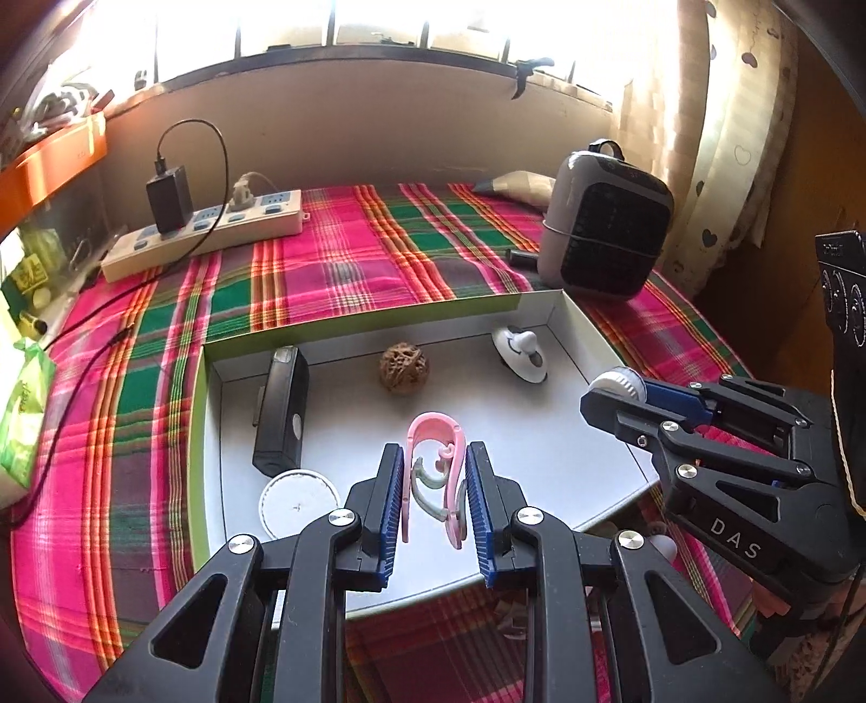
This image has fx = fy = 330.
Query: Hey, can you tell me if the brown wrinkled walnut is narrower than 1.1 centimetres? (Y/N)
Result: N
Query: If the pink clip is the reference, is the brown wrinkled walnut farther from the camera or closer?
Result: farther
